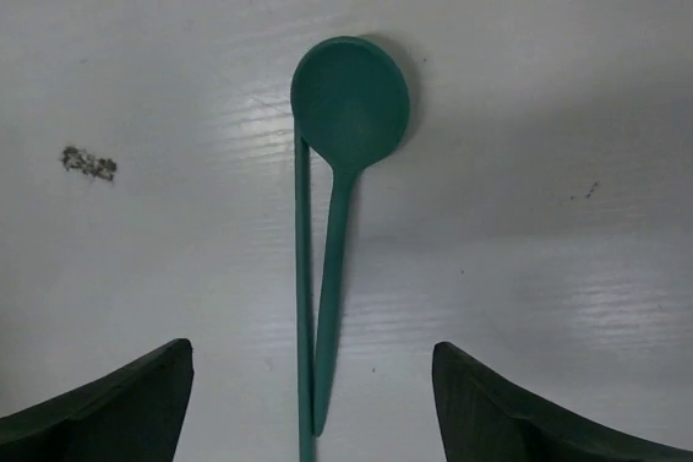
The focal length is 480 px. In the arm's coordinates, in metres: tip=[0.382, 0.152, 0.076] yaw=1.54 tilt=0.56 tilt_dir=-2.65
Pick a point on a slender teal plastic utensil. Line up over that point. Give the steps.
Slender teal plastic utensil: pixel (349, 91)
Going straight down, the gripper lands at: (358, 284)
Gap right in the image ~ 0.001 m
Gap up in the image ~ 0.075 m
Image right, in the arm's axes = (cos(yaw), sin(yaw)) = (cos(1.54), sin(1.54)) = (0.031, 1.000)
Image up, in the arm's axes = (-sin(yaw), cos(yaw)) = (-1.000, 0.031)
Move = gap right * image right + gap up * image up = 0.001 * (0.031, 1.000) + 0.075 * (-1.000, 0.031) = (-0.075, 0.003) m
Target = tip + move = (0.382, 0.152) + (-0.075, 0.003) = (0.307, 0.155) m
Length of the move = sqrt((-0.075)**2 + 0.003**2) = 0.075 m
Already lined up (within 0.02 m)? 0.075 >= 0.02, so no
